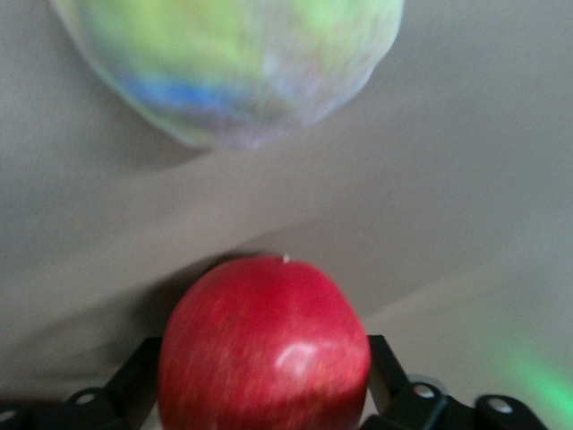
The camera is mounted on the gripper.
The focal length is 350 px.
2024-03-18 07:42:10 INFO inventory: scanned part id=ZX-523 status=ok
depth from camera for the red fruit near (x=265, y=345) In this image, the depth of the red fruit near (x=265, y=345) is roughly 102 mm.
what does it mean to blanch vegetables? boil briefly, then chill in ice water
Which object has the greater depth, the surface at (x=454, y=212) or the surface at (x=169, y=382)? Seen from the camera, of the surface at (x=454, y=212) and the surface at (x=169, y=382) the further one is the surface at (x=454, y=212).
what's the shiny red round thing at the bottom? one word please apple
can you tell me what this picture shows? a shiny red apple sits between black gripper fingers on a plain greyish surface, with a blurry green, blue and whitish rounded object near the top.
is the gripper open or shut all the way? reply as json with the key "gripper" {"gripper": "open"}
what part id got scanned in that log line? ZX-523
